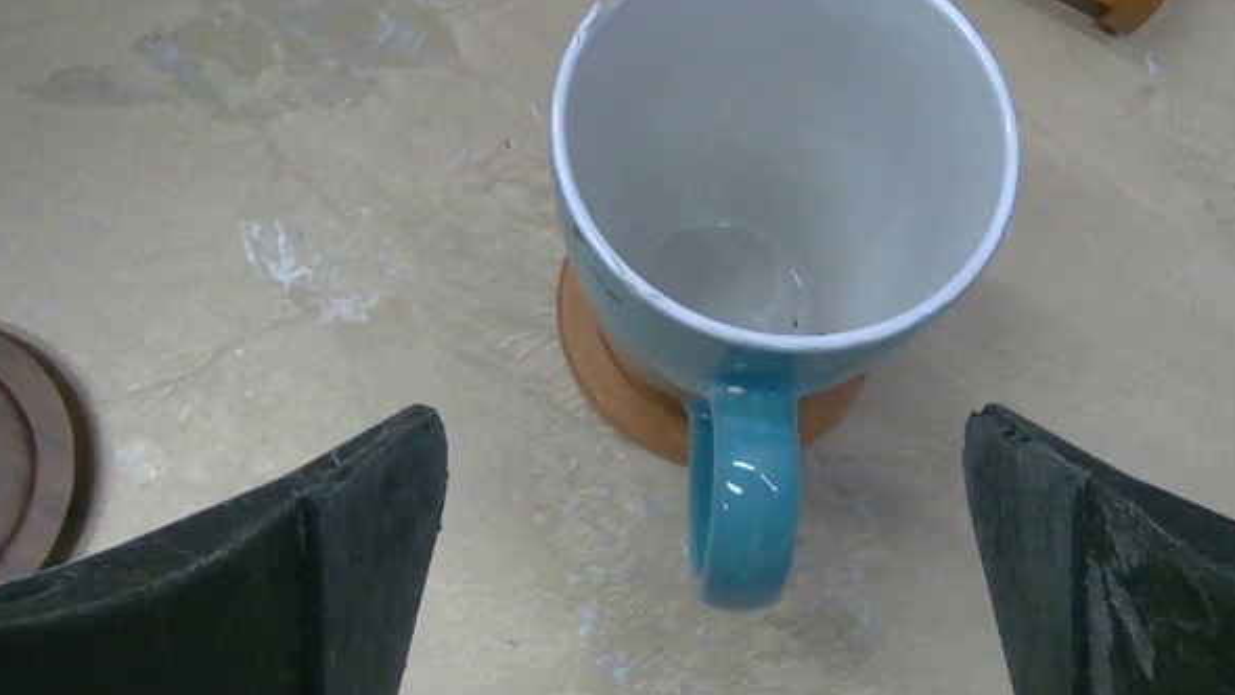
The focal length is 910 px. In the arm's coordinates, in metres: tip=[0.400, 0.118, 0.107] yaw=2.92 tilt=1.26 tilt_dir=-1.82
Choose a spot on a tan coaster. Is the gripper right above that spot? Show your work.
Tan coaster: pixel (639, 409)
Where the gripper would land: (692, 454)
Error right in the picture ≈ -0.008 m
Error up in the picture ≈ 0.027 m
Picture right, in the arm's axes = (cos(yaw), sin(yaw)) = (cos(2.92), sin(2.92)) = (-0.976, 0.220)
Picture up, in the arm's axes = (-sin(yaw), cos(yaw)) = (-0.220, -0.976)
Move = error right × picture right + error up × picture up = -0.008 × (-0.976, 0.220) + 0.027 × (-0.220, -0.976) = (0.002, -0.028) m
New position = tip + move = (0.400, 0.118) + (0.002, -0.028) = (0.402, 0.090) m
Length of the move = √(0.002² + (-0.028)²) = 0.028 m
Lined up (within 0.02 m)? 0.028 ≥ 0.02, so no
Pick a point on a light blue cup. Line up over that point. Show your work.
Light blue cup: pixel (786, 122)
Where the gripper would land: (692, 454)
Error right in the picture ≈ 0.022 m
Error up in the picture ≈ 0.080 m
Picture right, in the arm's axes = (cos(yaw), sin(yaw)) = (cos(2.92), sin(2.92)) = (-0.976, 0.220)
Picture up, in the arm's axes = (-sin(yaw), cos(yaw)) = (-0.220, -0.976)
Move = error right × picture right + error up × picture up = 0.022 × (-0.976, 0.220) + 0.080 × (-0.220, -0.976) = (-0.039, -0.073) m
New position = tip + move = (0.400, 0.118) + (-0.039, -0.073) = (0.361, 0.045) m
Length of the move = √((-0.039)² + (-0.073)²) = 0.083 m
Lined up to begin with (within 0.02 m)? 0.083 ≥ 0.02, so no
